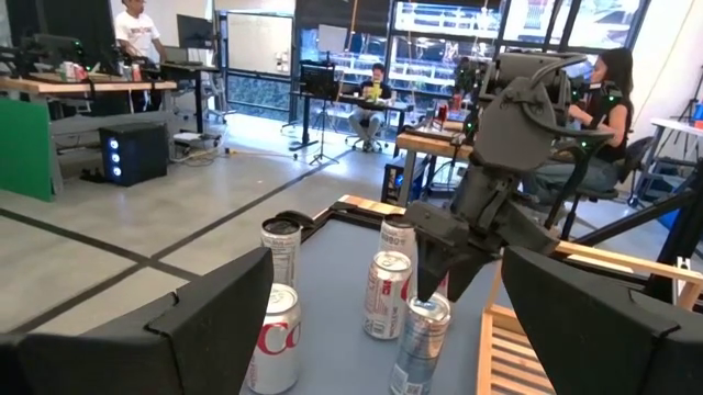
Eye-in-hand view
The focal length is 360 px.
### To place a caption next to the slim blue-and-silver energy-drink can at (x=428, y=317) outside the gap between the slim blue-and-silver energy-drink can at (x=428, y=317) and the gripper, should it sit to the left or right of the slim blue-and-silver energy-drink can at (x=428, y=317)?
right

### In the camera's view, shifting the gripper which way, right or left, would widen the sideways gap to the slim blue-and-silver energy-drink can at (x=428, y=317)?
left

